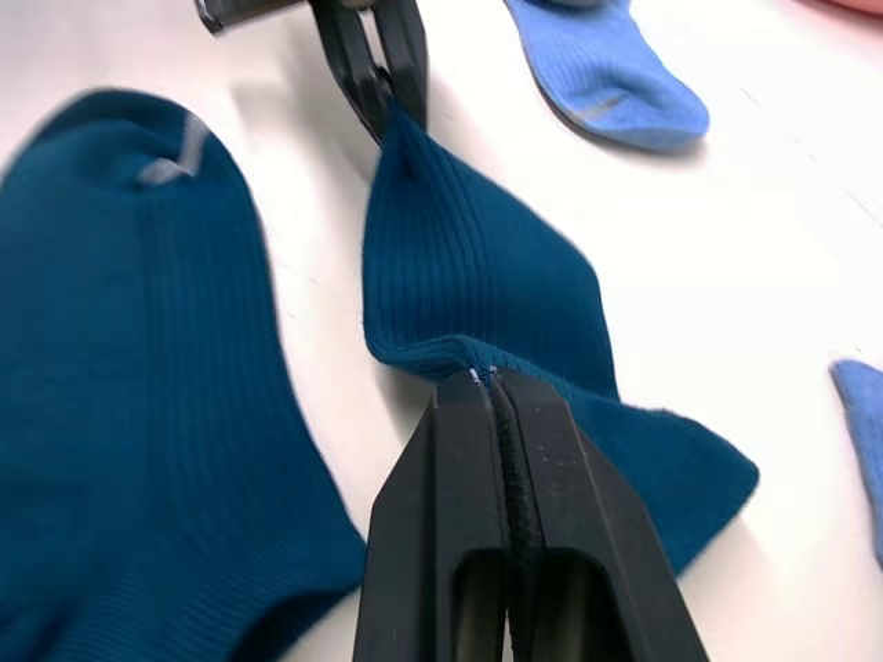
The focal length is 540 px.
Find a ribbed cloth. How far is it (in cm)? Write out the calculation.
Pixel: (471, 276)
Edges: (368, 215), (739, 511)
Size in pixels = √((739 - 368)² + (511 - 215)²) = 475 px
Actual size ≈ 13.7 cm
Depth = focal length · actual size / size in pixels = 540 · 13.7 / 475 = 15.6 cm
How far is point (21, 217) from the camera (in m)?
0.17
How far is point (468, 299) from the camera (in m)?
0.15
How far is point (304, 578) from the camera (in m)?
0.12
